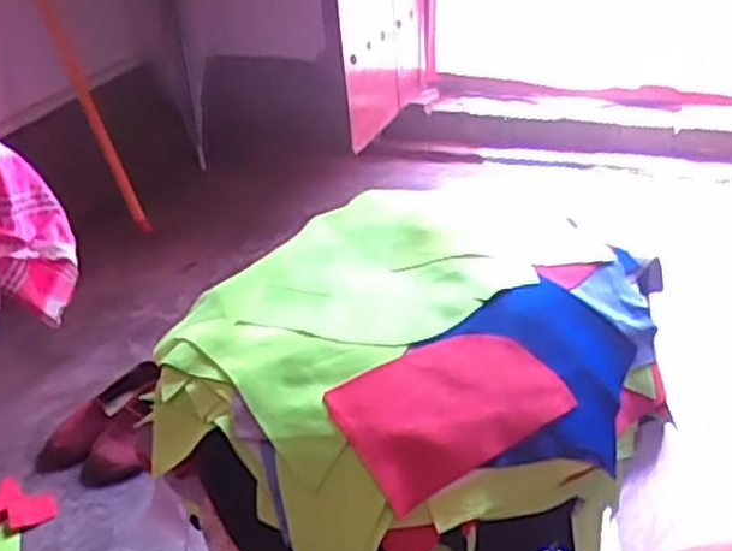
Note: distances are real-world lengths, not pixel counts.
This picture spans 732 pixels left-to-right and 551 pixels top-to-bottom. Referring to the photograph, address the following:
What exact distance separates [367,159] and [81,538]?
3.988 ft

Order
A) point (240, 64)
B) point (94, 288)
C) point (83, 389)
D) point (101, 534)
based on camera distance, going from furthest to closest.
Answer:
1. point (240, 64)
2. point (94, 288)
3. point (83, 389)
4. point (101, 534)

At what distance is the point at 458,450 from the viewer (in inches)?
20.91

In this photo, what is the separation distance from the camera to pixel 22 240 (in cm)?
104.1

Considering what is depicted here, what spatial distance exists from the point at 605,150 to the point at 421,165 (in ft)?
1.46

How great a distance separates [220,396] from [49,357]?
107.2cm

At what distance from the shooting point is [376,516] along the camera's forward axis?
512 millimetres

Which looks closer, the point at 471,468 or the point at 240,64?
the point at 471,468

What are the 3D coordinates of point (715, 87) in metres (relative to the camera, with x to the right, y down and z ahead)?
(0.918, -0.494, 2.280)

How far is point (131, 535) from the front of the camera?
1097 mm

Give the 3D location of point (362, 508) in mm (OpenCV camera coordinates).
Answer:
(-2, 140, 513)

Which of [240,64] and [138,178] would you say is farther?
[138,178]

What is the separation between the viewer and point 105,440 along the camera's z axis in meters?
1.22

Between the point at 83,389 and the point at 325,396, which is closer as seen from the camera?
the point at 325,396

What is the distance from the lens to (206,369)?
0.59 m

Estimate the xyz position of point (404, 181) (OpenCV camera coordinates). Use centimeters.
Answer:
(10.2, -25.1, 229.3)

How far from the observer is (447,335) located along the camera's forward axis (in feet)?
1.92

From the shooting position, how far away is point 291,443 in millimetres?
536

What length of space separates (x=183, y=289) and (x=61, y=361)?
272mm

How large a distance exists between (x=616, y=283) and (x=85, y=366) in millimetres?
1071

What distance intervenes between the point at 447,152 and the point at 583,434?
1.69 m

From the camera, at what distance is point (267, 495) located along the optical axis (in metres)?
0.54

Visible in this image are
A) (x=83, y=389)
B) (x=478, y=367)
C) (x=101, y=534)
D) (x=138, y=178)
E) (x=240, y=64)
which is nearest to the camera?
(x=478, y=367)
